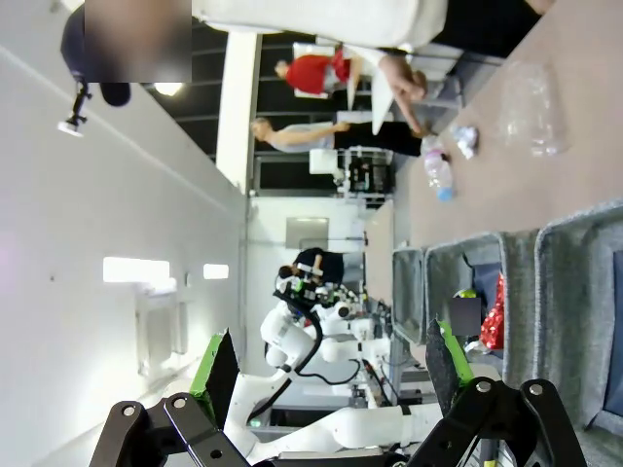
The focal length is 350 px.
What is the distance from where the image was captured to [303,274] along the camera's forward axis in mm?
1087

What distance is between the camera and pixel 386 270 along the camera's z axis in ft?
6.740

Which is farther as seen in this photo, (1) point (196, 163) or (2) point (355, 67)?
(1) point (196, 163)

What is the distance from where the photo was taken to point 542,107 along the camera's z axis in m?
0.381

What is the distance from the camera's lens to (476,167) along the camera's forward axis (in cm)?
61.6

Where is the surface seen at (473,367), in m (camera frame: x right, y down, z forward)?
(0.286, 0.219, 0.553)

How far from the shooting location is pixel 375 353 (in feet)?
6.573

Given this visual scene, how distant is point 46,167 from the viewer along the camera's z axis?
1.574 metres

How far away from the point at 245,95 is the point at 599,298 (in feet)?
21.942

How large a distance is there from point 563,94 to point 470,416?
43.0cm

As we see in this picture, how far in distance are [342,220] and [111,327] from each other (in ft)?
13.888

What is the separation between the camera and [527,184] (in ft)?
1.454

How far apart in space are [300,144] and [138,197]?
1.449 metres

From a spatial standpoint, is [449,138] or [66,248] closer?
[449,138]

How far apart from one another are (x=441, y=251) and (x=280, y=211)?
5.282 m

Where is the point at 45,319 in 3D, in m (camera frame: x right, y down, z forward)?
(-1.451, 0.426, 1.544)

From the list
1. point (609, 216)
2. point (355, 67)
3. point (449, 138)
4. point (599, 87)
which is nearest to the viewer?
point (609, 216)

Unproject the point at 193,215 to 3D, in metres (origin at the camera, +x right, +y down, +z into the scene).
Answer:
(-1.319, -0.299, 3.888)

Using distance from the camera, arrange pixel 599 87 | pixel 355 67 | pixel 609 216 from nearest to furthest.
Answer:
pixel 609 216 → pixel 599 87 → pixel 355 67

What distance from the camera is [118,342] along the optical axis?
226.0 cm

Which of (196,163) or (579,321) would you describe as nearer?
(579,321)

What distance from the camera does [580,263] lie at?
0.957 feet

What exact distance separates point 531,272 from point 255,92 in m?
6.689
